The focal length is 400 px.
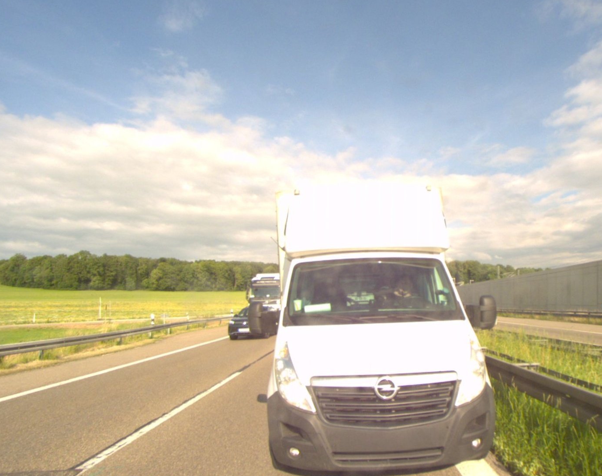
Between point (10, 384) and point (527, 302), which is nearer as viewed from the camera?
point (10, 384)

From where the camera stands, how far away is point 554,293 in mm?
43624

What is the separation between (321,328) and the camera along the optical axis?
3438 mm

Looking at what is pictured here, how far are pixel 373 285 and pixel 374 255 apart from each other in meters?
0.46

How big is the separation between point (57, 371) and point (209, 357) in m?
4.23

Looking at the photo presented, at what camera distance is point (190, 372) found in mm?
10657

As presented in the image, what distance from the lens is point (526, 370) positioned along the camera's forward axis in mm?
4856

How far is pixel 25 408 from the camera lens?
7.64 meters

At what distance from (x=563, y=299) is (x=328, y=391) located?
49182mm

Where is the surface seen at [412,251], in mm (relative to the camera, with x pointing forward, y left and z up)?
(4284, -1249, -135)

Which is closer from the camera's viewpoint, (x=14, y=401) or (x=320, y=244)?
(x=320, y=244)

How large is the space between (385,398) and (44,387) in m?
9.83

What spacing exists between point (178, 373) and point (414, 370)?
901 cm

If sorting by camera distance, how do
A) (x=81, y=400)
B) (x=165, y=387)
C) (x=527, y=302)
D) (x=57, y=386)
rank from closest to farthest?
(x=81, y=400) < (x=165, y=387) < (x=57, y=386) < (x=527, y=302)

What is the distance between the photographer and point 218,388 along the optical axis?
8234 millimetres

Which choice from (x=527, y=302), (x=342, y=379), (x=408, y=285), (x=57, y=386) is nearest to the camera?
(x=342, y=379)

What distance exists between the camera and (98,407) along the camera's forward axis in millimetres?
7229

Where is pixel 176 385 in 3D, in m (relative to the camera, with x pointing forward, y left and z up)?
(8.93, 2.72, -3.30)

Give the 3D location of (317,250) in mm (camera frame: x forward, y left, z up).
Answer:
(4335, -214, -145)

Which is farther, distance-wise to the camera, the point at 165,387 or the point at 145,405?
the point at 165,387

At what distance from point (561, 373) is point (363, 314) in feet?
12.1

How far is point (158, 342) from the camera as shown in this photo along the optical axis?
20983 mm

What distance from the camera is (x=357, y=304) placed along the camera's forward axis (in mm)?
5079
